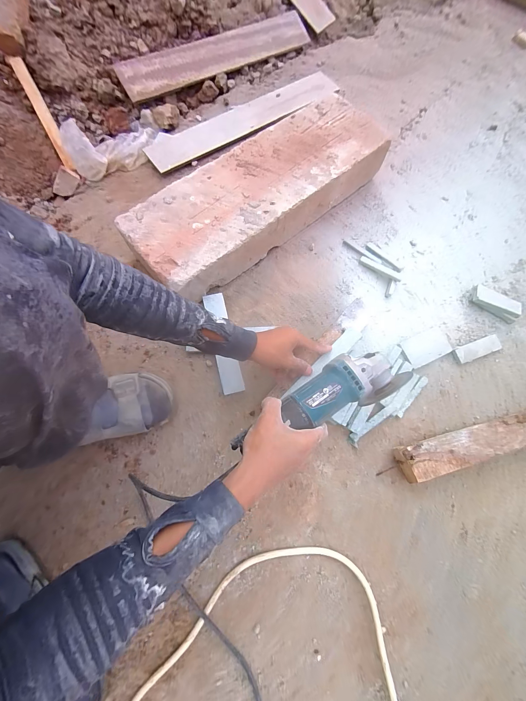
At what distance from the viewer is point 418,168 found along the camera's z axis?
2.361 feet

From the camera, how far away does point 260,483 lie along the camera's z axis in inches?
11.23

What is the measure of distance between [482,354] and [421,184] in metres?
0.469

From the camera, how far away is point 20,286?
13.2 cm

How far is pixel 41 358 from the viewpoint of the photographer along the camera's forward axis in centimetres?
14.4

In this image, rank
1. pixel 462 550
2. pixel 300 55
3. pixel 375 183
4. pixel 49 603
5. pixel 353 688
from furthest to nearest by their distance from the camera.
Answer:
pixel 300 55 → pixel 375 183 → pixel 462 550 → pixel 353 688 → pixel 49 603

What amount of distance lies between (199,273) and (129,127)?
563 mm

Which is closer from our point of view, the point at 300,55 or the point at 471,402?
the point at 471,402

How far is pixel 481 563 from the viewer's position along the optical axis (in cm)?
43.7

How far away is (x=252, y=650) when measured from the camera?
39.1cm

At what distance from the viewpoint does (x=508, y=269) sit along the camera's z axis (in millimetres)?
627

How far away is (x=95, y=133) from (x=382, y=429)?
3.256 ft

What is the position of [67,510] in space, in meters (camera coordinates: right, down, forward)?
(-0.323, 0.264, 0.443)

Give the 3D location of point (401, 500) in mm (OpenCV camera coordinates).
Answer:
(239, 259, 463)

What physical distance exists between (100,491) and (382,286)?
0.674 metres

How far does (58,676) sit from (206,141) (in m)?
0.920

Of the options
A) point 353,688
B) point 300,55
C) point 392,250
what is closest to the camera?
point 353,688

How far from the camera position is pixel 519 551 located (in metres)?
0.448

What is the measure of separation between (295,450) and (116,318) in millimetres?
268

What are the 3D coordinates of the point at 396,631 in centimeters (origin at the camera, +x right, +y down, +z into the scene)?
(20.2, 42.4, 40.5)

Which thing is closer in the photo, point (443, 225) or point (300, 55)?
point (443, 225)

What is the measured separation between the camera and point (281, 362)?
0.432 metres
